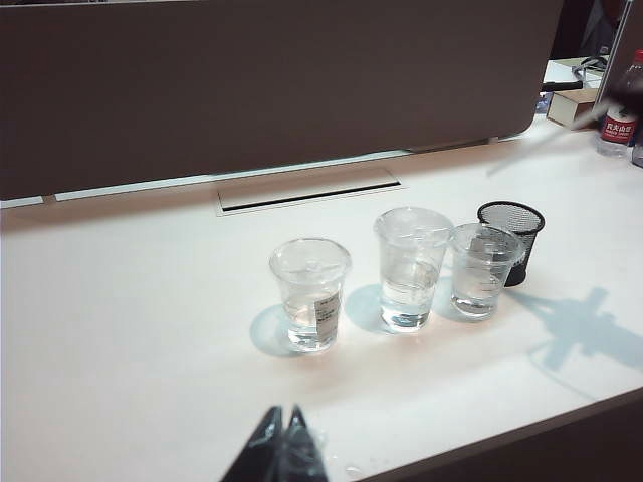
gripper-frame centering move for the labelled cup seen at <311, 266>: 0.015 m left, then 0.199 m down.
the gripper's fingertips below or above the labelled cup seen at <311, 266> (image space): Below.
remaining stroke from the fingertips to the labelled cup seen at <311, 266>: 0.380 m.
